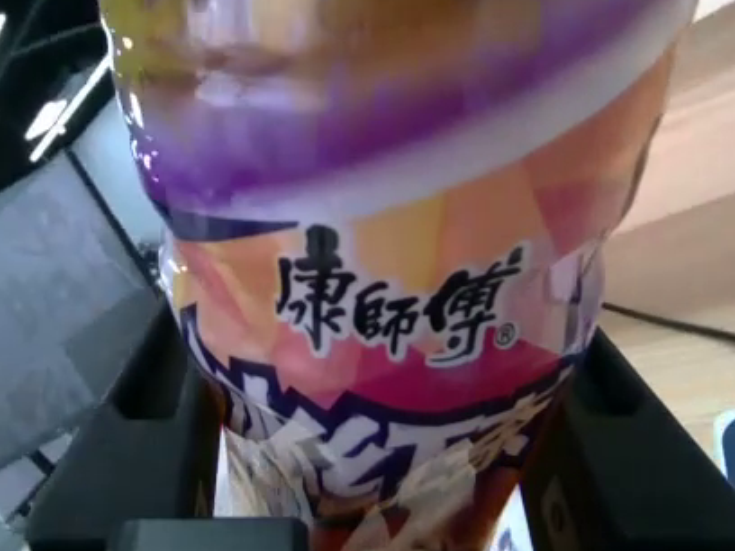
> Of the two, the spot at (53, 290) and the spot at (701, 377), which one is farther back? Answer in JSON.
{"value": "spot at (53, 290)"}
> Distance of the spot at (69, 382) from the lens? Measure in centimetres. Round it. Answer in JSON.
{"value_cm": 75}
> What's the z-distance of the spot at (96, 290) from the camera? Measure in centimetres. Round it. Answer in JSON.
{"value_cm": 70}
